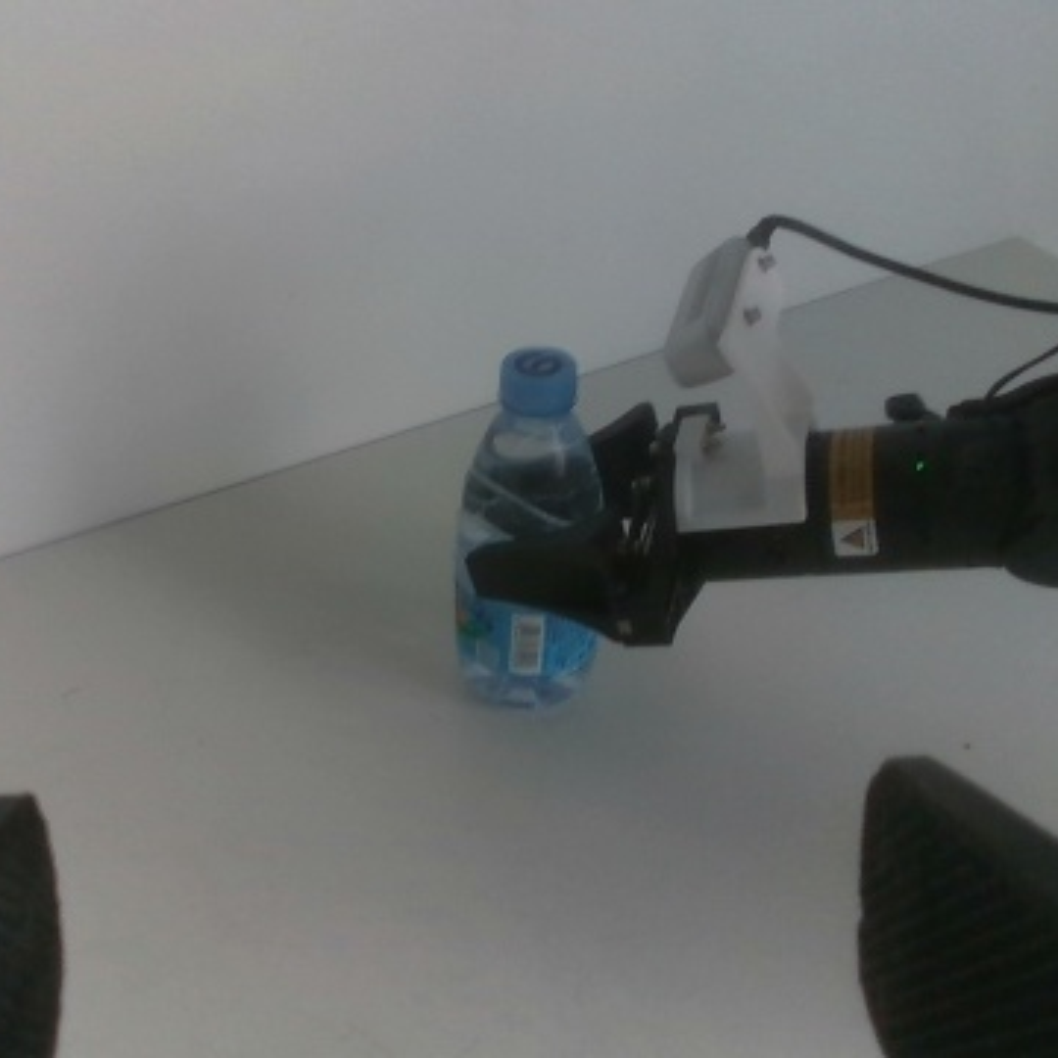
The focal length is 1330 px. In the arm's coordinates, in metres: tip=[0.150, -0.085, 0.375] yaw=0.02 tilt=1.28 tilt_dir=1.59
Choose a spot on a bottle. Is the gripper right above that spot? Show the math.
Bottle: at (530, 489)
Spot straight below the gripper: below the picture
Offset right in the picture: about 0.034 m
Offset up in the picture: about 0.351 m
Picture right, in the arm's axes = (cos(yaw), sin(yaw)) = (cos(0.02), sin(0.02)) = (1.000, 0.020)
Picture up, in the arm's axes = (-sin(yaw), cos(yaw)) = (-0.020, 1.000)
Move = offset right * picture right + offset up * picture up = 0.034 * (1.000, 0.020) + 0.351 * (-0.020, 1.000) = (0.027, 0.352) m
Target = tip + move = (0.150, -0.085) + (0.027, 0.352) = (0.177, 0.267) m
Length of the move = sqrt(0.027^2 + 0.352^2) = 0.353 m
Lined up (within 0.02 m)? 0.353 >= 0.02, so no
